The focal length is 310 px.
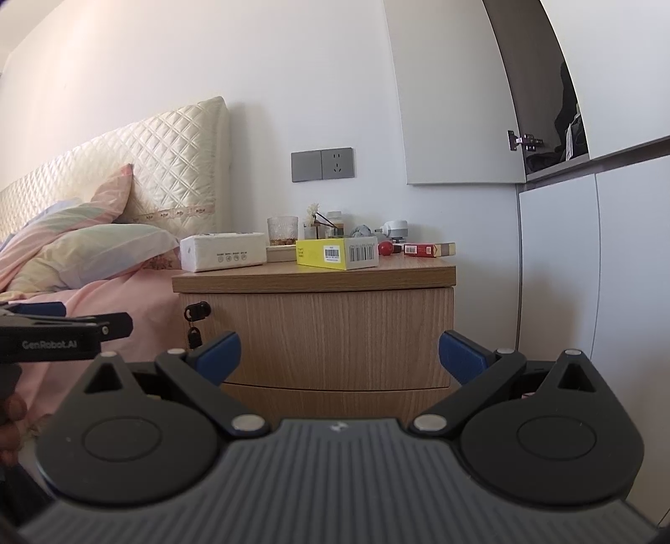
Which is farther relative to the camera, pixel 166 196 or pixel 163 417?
pixel 166 196

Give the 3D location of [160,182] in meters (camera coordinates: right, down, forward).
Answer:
(-0.494, -0.209, 0.736)

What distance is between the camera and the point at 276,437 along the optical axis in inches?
2.02

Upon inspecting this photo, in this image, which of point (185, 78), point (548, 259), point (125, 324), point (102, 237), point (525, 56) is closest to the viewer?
point (125, 324)

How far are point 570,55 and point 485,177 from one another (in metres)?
0.425

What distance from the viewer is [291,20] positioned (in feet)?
2.604

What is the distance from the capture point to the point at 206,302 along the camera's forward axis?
41.9 cm

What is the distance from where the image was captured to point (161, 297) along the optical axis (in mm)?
503

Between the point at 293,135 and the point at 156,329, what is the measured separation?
62.9 cm

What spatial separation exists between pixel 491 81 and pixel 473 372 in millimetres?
926

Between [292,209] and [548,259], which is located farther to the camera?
[292,209]

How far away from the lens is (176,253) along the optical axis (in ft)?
1.961

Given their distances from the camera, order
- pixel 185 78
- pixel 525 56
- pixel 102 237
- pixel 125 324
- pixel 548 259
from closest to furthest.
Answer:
pixel 125 324 < pixel 102 237 < pixel 548 259 < pixel 525 56 < pixel 185 78

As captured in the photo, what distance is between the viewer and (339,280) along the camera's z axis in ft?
1.255

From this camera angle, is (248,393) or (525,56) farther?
(525,56)

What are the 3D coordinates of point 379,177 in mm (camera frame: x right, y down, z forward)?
(105, -218, 816)

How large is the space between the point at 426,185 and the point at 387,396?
1.912 feet

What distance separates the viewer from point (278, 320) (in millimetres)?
406

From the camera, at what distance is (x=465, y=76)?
0.734 m

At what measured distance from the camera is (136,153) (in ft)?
2.461

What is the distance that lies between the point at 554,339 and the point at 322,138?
0.799 m

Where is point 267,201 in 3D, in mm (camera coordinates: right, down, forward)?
(-206, -163, 853)

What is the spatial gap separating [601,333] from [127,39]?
183.2 centimetres
